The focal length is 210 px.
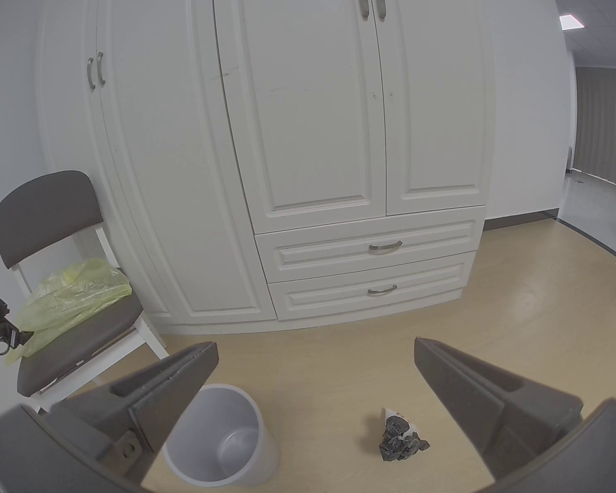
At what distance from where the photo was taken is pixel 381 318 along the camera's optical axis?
837 millimetres

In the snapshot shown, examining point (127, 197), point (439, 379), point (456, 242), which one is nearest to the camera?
point (439, 379)

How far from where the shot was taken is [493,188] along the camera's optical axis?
44.60 inches

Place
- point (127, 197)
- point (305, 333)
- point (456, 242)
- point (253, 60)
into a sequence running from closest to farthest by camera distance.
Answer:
point (253, 60) < point (127, 197) < point (456, 242) < point (305, 333)

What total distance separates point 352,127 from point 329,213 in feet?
0.791

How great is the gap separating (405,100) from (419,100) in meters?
0.043

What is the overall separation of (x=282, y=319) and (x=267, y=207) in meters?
0.444

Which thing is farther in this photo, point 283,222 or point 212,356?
point 283,222

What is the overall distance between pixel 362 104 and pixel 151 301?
1.010m

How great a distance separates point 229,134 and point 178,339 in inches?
34.35

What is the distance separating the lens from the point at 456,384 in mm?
58

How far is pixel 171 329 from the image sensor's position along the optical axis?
83.4 centimetres

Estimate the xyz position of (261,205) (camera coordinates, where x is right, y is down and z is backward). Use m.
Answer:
(-0.129, -0.114, -0.583)

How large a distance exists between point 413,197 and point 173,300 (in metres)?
0.926

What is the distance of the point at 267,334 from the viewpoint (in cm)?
84.2

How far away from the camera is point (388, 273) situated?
2.362ft

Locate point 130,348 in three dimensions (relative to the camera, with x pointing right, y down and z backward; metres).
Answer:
(-0.405, 0.236, -0.376)

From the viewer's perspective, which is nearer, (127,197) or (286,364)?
(127,197)

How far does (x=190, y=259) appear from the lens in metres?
0.657

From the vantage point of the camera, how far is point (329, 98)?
1.502 feet

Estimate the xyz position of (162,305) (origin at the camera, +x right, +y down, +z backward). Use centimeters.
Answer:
(-58.9, 24.3, -75.8)

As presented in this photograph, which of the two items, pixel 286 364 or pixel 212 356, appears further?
pixel 286 364

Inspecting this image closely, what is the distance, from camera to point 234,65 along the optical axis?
0.402 m
